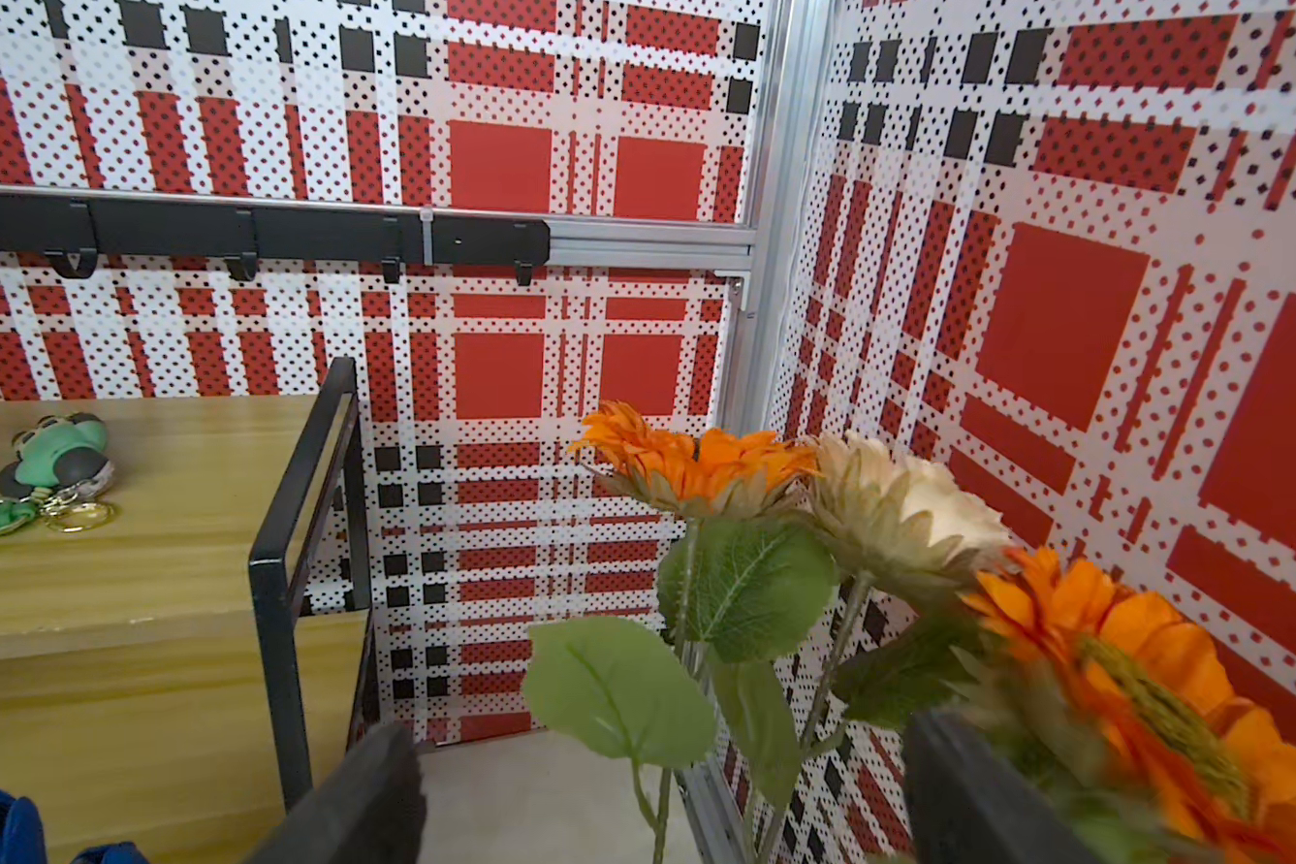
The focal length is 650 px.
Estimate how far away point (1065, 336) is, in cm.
28.7
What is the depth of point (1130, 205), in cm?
25.9
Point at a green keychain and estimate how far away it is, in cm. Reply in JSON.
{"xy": [60, 473], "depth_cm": 30.2}
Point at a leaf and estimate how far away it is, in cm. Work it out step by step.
Location: (609, 688)
Edges: (524, 678), (708, 701)
Size in the image = sqrt((708 - 524)^2 + (701 - 678)^2) = 185 px
Actual size: about 7.1 cm
Depth = focal length * actual size / size in the image = 650 * 7.1 / 185 = 24.9 cm
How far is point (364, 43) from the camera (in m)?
0.402
